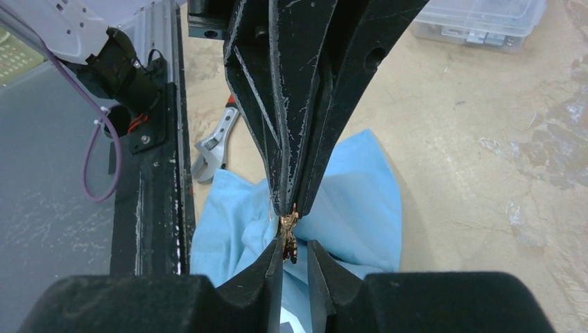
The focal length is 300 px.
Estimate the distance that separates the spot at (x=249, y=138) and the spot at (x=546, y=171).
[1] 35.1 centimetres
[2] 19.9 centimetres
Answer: 1
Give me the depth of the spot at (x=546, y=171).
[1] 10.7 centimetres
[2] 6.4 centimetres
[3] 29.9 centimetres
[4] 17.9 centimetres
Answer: 3
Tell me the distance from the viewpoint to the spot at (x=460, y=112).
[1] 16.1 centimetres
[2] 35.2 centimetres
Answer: 2
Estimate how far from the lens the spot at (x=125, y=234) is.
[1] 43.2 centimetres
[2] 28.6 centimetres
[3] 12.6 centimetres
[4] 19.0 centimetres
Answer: 1
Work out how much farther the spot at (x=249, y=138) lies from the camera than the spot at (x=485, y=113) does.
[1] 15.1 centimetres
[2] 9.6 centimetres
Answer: 2
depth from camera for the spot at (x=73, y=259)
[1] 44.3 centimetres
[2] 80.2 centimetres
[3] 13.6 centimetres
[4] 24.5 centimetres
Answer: 1
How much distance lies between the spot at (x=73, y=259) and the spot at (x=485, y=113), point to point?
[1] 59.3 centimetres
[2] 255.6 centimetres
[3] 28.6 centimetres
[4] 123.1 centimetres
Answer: 1
